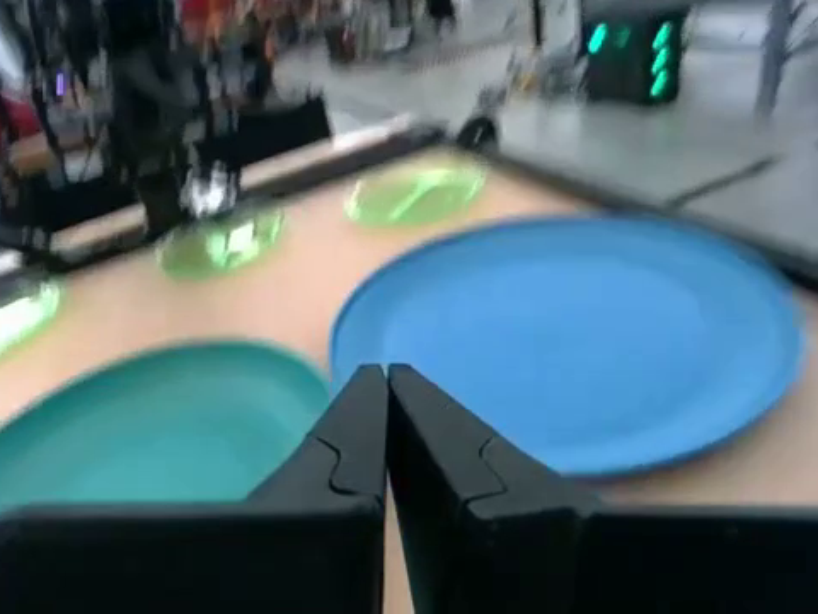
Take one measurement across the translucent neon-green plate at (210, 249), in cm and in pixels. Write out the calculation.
Actual span ≈ 13.4 cm
Edge pixels: (161, 262), (280, 231)
Span in pixels = √((280 − 161)² + (262 − 231)²) = 123 px
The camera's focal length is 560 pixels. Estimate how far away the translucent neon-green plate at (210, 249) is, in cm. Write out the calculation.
Depth = focal length × actual span ÷ span in pixels = 560 × 13.4 ÷ 123 = 61.0 cm
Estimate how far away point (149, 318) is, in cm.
51.4
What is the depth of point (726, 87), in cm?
314.0
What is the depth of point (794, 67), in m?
3.112
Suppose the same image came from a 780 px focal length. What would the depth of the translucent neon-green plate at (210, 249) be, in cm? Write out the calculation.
Depth = focal length × actual span ÷ span in pixels = 780 × 13.4 ÷ 123 = 85.0 cm
